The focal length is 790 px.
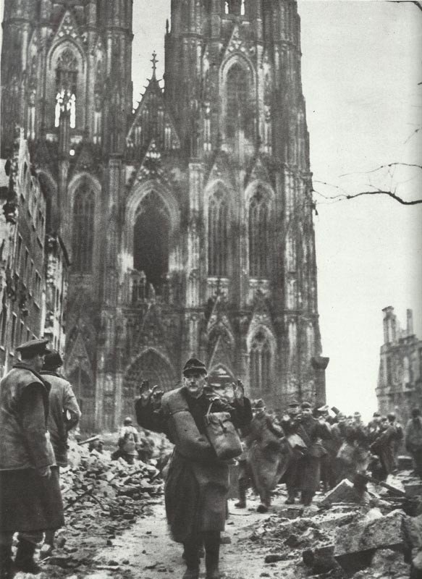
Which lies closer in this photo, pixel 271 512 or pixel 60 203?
pixel 271 512

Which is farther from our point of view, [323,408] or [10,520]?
[323,408]

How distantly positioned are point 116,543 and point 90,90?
34.2 metres

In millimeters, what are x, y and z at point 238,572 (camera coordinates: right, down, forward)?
(271, 2793, 7750)

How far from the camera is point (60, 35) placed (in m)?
41.4

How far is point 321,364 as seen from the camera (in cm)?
3167

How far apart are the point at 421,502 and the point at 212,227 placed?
1301 inches

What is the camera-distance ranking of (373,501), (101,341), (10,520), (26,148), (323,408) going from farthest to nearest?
(101,341), (26,148), (323,408), (373,501), (10,520)

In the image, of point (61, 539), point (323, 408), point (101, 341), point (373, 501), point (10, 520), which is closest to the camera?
point (10, 520)

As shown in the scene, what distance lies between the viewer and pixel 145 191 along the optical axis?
40062mm

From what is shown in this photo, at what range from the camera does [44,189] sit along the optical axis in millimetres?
30141

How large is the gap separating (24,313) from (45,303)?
20.4ft

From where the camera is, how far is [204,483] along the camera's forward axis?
682 cm

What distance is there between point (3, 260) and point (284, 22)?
28.5 meters

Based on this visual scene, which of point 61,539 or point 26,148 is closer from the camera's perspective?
point 61,539

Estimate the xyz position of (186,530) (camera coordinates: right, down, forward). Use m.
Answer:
(-0.21, 2.09, 6.84)

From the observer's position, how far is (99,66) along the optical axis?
40.9 metres

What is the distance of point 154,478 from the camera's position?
19141 millimetres

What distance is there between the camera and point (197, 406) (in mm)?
7059

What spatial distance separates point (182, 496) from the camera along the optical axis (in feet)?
22.7

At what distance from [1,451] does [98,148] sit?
115 feet

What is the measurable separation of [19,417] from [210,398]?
67.6 inches

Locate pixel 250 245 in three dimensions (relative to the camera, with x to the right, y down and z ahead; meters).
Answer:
(2.03, -2.27, 40.78)
